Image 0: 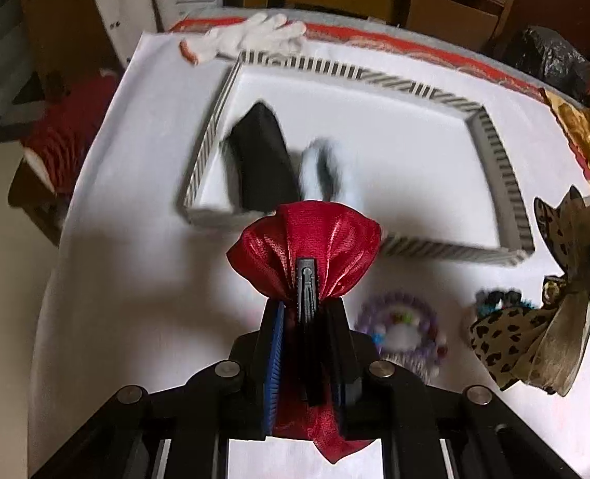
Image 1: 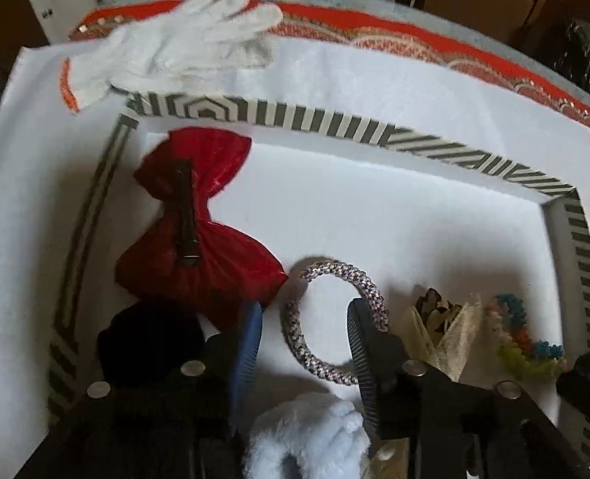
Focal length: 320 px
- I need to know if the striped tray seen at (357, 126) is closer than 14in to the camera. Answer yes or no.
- Yes.
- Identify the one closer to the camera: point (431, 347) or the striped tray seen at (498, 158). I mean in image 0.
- point (431, 347)
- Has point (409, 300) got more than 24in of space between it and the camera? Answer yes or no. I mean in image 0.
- No.
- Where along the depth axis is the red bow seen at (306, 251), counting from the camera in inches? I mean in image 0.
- The red bow seen at (306, 251) sits about 4.6in away.
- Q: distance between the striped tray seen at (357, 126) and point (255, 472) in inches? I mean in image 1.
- About 6.8in apart.
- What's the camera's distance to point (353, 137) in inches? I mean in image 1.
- I'd say 6.8in.
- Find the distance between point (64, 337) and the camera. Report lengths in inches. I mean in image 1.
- Approximately 4.2in.
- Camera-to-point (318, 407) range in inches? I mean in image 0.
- 4.1in from the camera.
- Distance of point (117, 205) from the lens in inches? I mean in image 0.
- The camera is 10.2in from point (117, 205).
